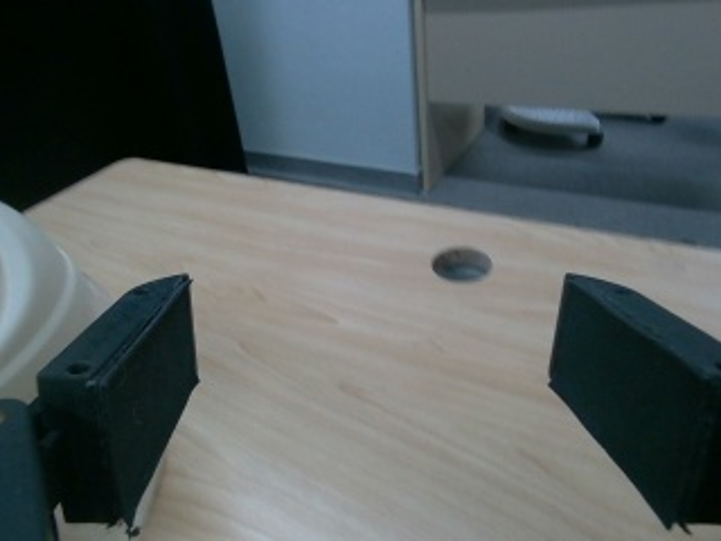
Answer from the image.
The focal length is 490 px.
### Would you say pixel (x=598, y=71) is behind pixel (x=510, y=296), depth-wise, from the camera's view? (Y/N)
Y

### Identify the one closer to the camera: pixel (x=580, y=224) or pixel (x=465, y=433). Answer in a sentence.
In this photo, of pixel (x=580, y=224) and pixel (x=465, y=433), the one closer to the camera is pixel (x=465, y=433).

### Please compute the straight-line distance between pixel (x=219, y=427) and pixel (x=354, y=436). Answer in a sentence.
The vector from pixel (x=219, y=427) to pixel (x=354, y=436) has a length of 3.5 inches.

### From where the camera stands, is pixel (x=566, y=219) or pixel (x=219, y=427) closer? Answer in a sentence.
Checking pixel (x=566, y=219) against pixel (x=219, y=427), the one with less depth is pixel (x=219, y=427).

### Range to pixel (x=354, y=436)? Answer in a sentence.
From where the picture was taken, pixel (x=354, y=436) is about 11.6 inches away.

### What distance is there between pixel (x=580, y=224) and pixel (x=566, y=219)? Tell me briefly.
Pixel (x=580, y=224) and pixel (x=566, y=219) sit about 1.6 inches from each other.

